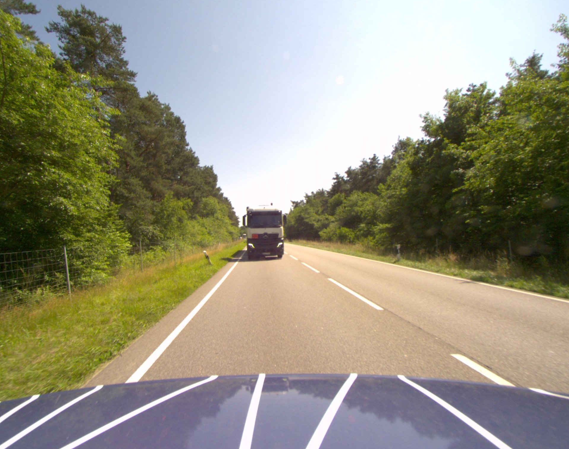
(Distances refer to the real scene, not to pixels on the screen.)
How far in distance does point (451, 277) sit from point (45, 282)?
47.2ft

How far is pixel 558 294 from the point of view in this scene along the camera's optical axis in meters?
6.86

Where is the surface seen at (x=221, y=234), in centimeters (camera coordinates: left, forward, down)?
(1272, 5268, 191)

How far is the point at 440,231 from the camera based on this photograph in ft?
64.9

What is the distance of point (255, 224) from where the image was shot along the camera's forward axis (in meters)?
18.7

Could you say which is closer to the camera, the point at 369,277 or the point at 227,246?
the point at 369,277

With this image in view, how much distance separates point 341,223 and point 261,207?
34.2 m

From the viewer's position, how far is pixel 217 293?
25.6 ft

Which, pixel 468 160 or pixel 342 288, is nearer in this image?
pixel 342 288

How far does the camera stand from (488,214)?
45.8 feet

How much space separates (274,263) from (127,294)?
9662mm

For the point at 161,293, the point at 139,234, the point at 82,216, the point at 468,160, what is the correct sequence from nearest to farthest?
the point at 161,293, the point at 82,216, the point at 468,160, the point at 139,234

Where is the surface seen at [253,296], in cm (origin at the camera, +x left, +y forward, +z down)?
(90, 741, 202)

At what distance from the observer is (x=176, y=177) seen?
31012mm

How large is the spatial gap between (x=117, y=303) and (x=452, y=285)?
378 inches

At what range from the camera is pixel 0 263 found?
13151 mm

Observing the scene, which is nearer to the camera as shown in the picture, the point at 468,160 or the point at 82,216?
the point at 82,216

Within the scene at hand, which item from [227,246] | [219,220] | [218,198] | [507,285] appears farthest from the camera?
[218,198]

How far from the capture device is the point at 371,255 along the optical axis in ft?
63.9

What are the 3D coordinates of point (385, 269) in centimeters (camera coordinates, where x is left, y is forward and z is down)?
(-445, 1257, 207)

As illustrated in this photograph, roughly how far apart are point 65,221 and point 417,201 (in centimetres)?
2140

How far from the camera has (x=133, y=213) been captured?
2504 cm

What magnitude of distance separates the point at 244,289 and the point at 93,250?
20.8ft
